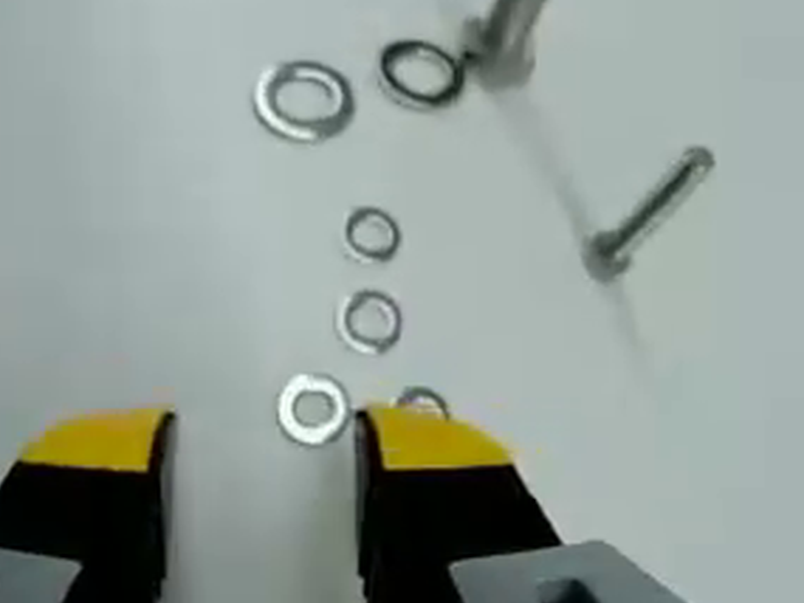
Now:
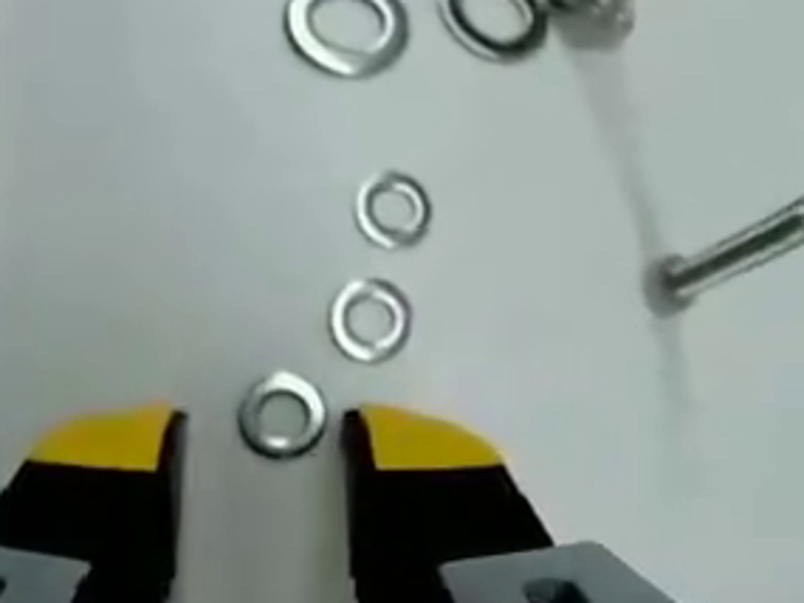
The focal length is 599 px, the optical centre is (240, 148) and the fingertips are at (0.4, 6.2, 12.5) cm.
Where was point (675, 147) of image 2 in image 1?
[589, 150]
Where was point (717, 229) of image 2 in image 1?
[633, 198]
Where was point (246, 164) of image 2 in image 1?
[242, 220]
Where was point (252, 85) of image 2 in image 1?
[230, 159]
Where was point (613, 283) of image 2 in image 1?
[558, 265]
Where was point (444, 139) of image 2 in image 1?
[398, 177]
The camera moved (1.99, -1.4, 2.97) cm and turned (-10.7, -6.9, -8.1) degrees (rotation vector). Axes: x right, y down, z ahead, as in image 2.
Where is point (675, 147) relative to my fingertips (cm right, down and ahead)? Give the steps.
Match in image 1: (589, 150)
Lens distortion: too large to triangulate
Depth by eye ~ 15.0 cm
Right of the camera ~ 13.5 cm
Down from the camera ~ 0.0 cm
From the fingertips = (right, down, depth) - fingertips = (13.5, 0.0, 15.0) - (0.4, 6.2, 12.5) = (13.1, -6.2, 2.5) cm
Would closing now pinch that exact spot? no
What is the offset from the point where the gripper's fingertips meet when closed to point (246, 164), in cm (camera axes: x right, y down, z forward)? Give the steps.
Match in image 1: (242, 220)
Lens distortion: small
Corrected for the turn = (242, 220) rotated by (10.7, 6.9, 8.1) degrees = (312, 113)
Disparity in x = 312 - 246 = 66 px
Pixels from centre = 312 - 240 = 72 px
Depth = (focal length * move right - pixels from centre * move ahead) / disparity = (599 * 1.99 - 72 * 2.97) / 66 = (1192.01 - 213.84) / 66 = 978.17 / 66 = 14.8 cm
Right of the camera = (x - centre x) * depth / focal length = (246 - 240) * 14.8 / 599 = 0.1 cm
Down from the camera = (y - centre y) * depth / focal length = (164 - 148) * 14.8 / 599 = 0.4 cm
From the fingertips = (right, down, depth) - fingertips = (0.1, 0.4, 14.8) - (0.4, 6.2, 12.5) = (-0.3, -5.8, 2.3) cm
Would closing now pinch that exact spot? no
